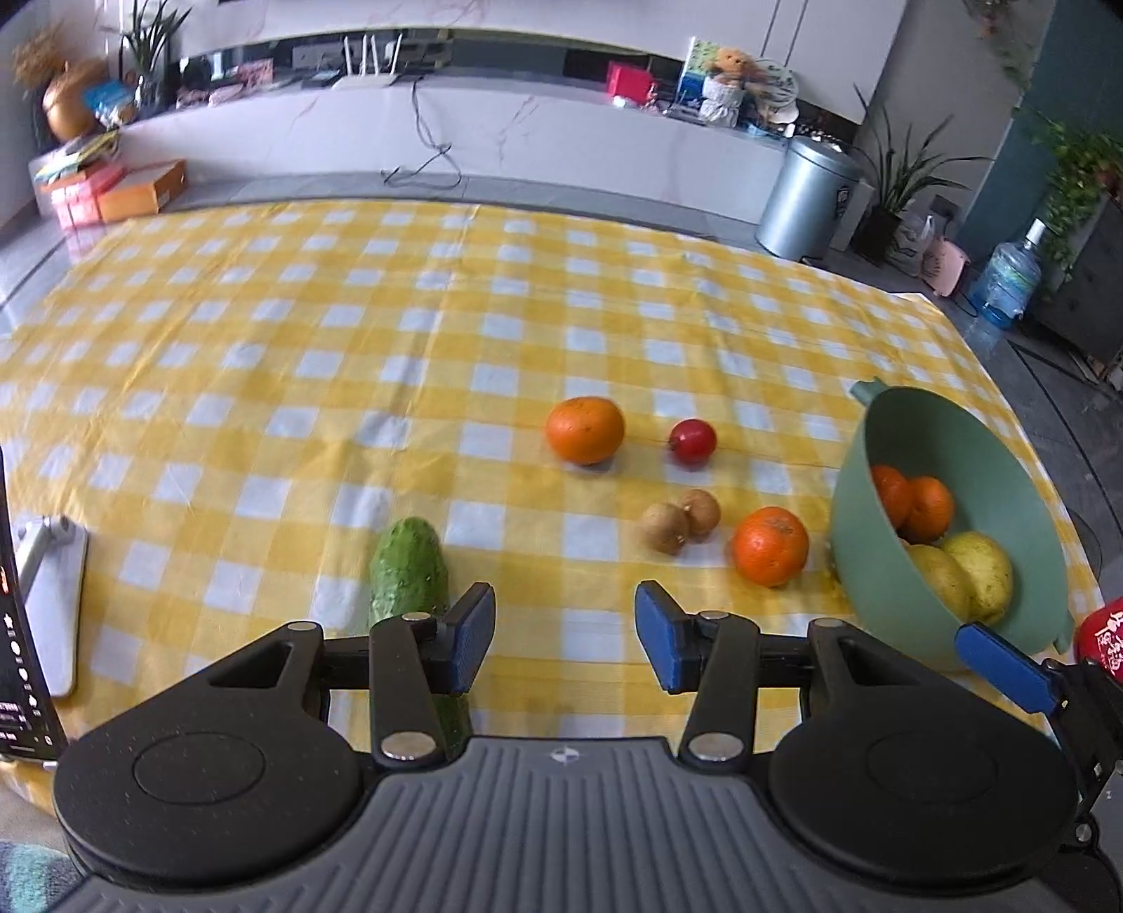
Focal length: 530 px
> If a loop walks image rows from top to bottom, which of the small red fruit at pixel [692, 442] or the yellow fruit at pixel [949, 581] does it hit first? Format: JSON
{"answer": "the small red fruit"}
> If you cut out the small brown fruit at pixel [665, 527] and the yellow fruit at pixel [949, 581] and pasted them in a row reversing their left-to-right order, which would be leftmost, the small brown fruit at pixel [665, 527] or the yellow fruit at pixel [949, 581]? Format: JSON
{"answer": "the yellow fruit"}
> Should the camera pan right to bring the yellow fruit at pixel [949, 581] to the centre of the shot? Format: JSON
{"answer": "yes"}
